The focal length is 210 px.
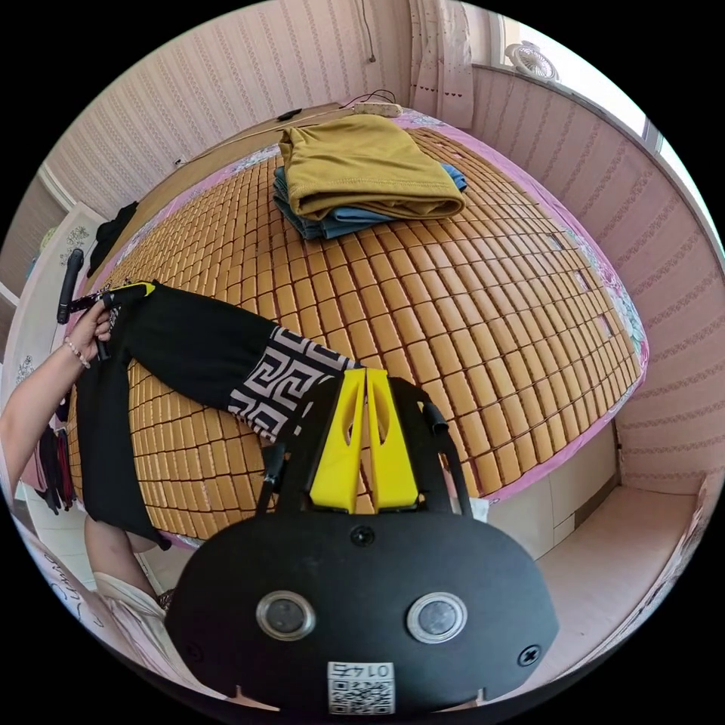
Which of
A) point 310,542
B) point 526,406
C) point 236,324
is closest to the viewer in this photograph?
point 310,542

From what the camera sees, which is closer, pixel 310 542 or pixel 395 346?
pixel 310 542

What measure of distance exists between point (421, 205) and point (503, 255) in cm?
14.0

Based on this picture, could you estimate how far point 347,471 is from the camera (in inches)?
2.61

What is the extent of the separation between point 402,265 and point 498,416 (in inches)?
8.23

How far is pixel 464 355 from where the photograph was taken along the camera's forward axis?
211 millimetres

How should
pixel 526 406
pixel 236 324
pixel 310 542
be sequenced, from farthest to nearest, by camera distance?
pixel 236 324
pixel 526 406
pixel 310 542

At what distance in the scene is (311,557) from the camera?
0.038 m

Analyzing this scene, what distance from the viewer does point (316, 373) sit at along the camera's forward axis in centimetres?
21.9

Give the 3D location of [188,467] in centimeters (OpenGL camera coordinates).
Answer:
(-22.8, -13.0, -20.8)

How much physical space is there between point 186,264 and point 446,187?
48.0cm

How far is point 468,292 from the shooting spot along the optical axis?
23.1 centimetres

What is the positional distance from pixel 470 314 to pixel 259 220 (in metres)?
0.392

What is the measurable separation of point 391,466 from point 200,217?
2.158ft

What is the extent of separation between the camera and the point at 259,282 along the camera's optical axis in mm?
266

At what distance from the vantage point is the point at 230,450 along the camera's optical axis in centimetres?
21.1

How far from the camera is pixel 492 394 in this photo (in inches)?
7.73

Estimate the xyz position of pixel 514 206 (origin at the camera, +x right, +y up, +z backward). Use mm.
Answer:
(302, 318, -273)

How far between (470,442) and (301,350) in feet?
0.659

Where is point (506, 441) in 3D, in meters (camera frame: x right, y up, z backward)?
(0.151, -0.074, -0.181)

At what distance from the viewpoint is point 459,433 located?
0.190m

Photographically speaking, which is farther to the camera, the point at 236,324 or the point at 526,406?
the point at 236,324

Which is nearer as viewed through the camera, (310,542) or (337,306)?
(310,542)
